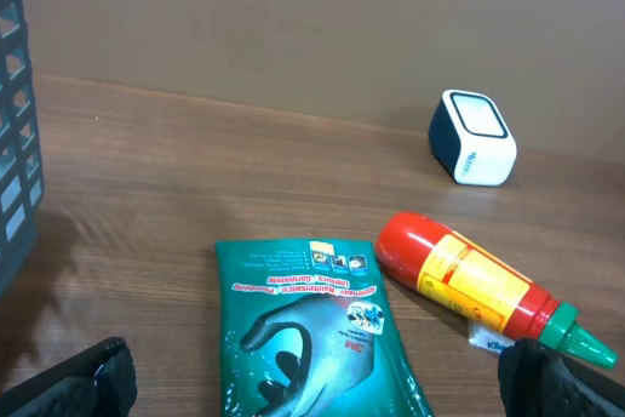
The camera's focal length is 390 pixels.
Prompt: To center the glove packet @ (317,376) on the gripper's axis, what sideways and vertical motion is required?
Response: In the end effector's frame, pointing the fingers straight at the glove packet @ (317,376) calls for a shift of 0.4 centimetres to the left and 12.4 centimetres down.

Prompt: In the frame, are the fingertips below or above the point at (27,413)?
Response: The fingertips appear above the point at (27,413) in the frame.

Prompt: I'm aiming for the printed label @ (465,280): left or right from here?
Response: My answer: right.

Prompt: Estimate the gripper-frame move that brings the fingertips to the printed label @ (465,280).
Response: Move 10.7 centimetres to the right, 10.0 centimetres down and 17.6 centimetres forward.

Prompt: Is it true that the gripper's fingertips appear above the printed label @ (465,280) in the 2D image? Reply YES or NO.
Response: NO.

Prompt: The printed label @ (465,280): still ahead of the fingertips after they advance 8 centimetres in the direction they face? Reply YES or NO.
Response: YES

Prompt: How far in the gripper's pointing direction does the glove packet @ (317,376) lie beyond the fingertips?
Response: About 10.7 centimetres along the axis.

